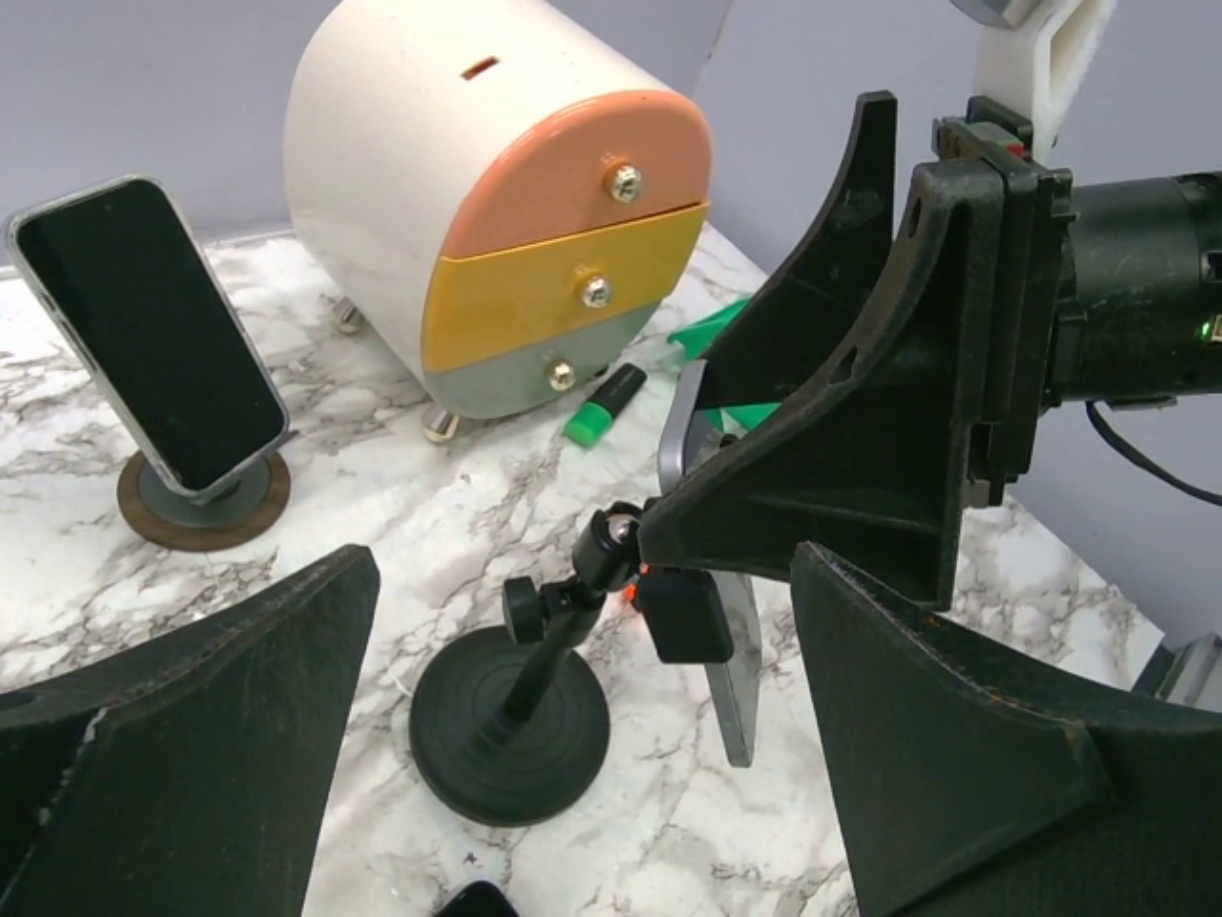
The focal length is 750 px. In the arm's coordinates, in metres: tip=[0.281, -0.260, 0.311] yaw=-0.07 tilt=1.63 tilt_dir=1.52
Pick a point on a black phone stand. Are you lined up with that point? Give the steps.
Black phone stand: at (180, 524)
Going straight down, the gripper lands at: (412, 914)
Offset right in the image ≈ -0.169 m
Offset up in the image ≈ 0.183 m
Image right, in the arm's axes = (cos(yaw), sin(yaw)) = (cos(-0.07), sin(-0.07)) = (0.998, -0.070)
Image up, in the arm's axes = (-sin(yaw), cos(yaw)) = (0.070, 0.998)
Move = offset right × image right + offset up × image up = -0.169 × (0.998, -0.070) + 0.183 × (0.070, 0.998) = (-0.156, 0.194) m
New position = tip + move = (0.281, -0.260) + (-0.156, 0.194) = (0.125, -0.066) m
Distance to move = √((-0.156)² + 0.194²) = 0.249 m
Lined up (within 0.02 m)? 0.249 ≥ 0.02, so no
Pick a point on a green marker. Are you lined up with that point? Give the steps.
Green marker: at (596, 415)
Going straight down, the gripper lands at: (412, 914)
Offset right in the image ≈ 0.074 m
Offset up in the image ≈ 0.341 m
Image right, in the arm's axes = (cos(yaw), sin(yaw)) = (cos(-0.07), sin(-0.07)) = (0.998, -0.070)
Image up, in the arm's axes = (-sin(yaw), cos(yaw)) = (0.070, 0.998)
Move = offset right × image right + offset up × image up = 0.074 × (0.998, -0.070) + 0.341 × (0.070, 0.998) = (0.098, 0.335) m
New position = tip + move = (0.281, -0.260) + (0.098, 0.335) = (0.379, 0.075) m
Distance to move = √(0.098² + 0.335²) = 0.349 m
Lined up (within 0.02 m)? 0.349 ≥ 0.02, so no
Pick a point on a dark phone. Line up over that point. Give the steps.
Dark phone: at (111, 256)
Going straight down, the gripper lands at: (412, 914)
Offset right in the image ≈ -0.198 m
Offset up in the image ≈ 0.215 m
Image right, in the arm's axes = (cos(yaw), sin(yaw)) = (cos(-0.07), sin(-0.07)) = (0.998, -0.070)
Image up, in the arm's axes = (-sin(yaw), cos(yaw)) = (0.070, 0.998)
Move = offset right × image right + offset up × image up = -0.198 × (0.998, -0.070) + 0.215 × (0.070, 0.998) = (-0.183, 0.228) m
New position = tip + move = (0.281, -0.260) + (-0.183, 0.228) = (0.098, -0.032) m
Distance to move = √((-0.183)² + 0.228²) = 0.292 m
Already lined up (within 0.02 m)? 0.292 ≥ 0.02, so no
